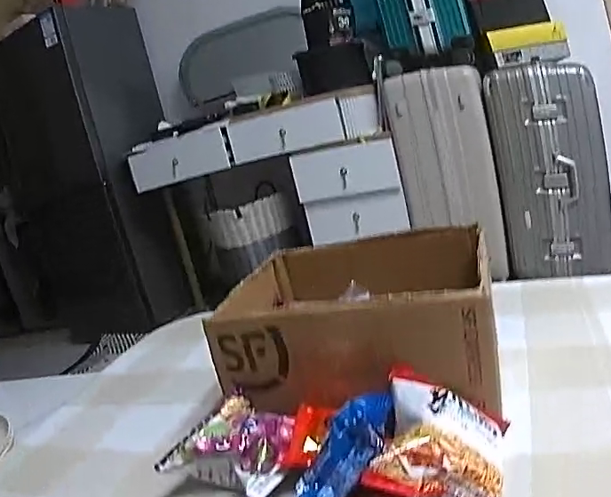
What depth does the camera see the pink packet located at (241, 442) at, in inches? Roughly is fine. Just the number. 13
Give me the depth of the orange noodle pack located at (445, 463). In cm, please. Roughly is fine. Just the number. 25
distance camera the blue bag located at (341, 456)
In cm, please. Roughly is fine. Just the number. 26
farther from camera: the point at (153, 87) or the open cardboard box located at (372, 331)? point at (153, 87)
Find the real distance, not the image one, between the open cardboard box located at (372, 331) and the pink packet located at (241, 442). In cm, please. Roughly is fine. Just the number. 11
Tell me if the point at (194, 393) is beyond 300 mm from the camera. yes
